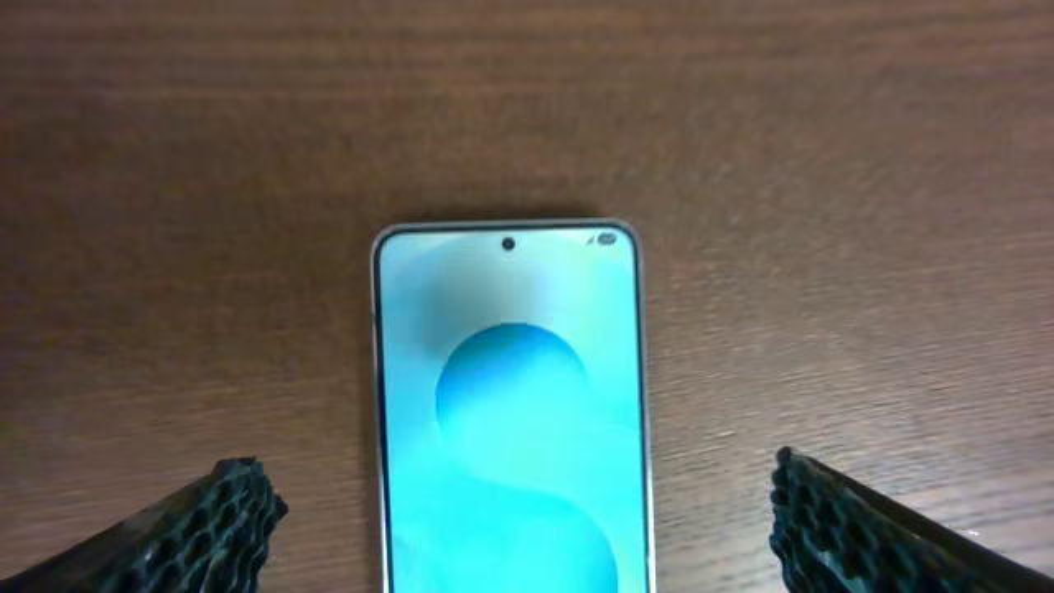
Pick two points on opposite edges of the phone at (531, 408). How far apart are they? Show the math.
Real span ≈ 7.1 cm
Edge pixels: (378, 414), (645, 404)
Span in the image = √((645 − 378)² + (414 − 404)²) = 267 px
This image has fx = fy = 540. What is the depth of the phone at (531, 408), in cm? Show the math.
Depth = focal length × real span ÷ span in the image = 540 × 7.1 ÷ 267 = 14.4 cm
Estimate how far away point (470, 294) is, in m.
0.14
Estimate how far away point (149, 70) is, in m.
0.14
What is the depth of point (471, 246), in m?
0.14
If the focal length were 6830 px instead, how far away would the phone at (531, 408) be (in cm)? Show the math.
Depth = focal length × real span ÷ span in the image = 6830 × 7.1 ÷ 267 = 181.6 cm
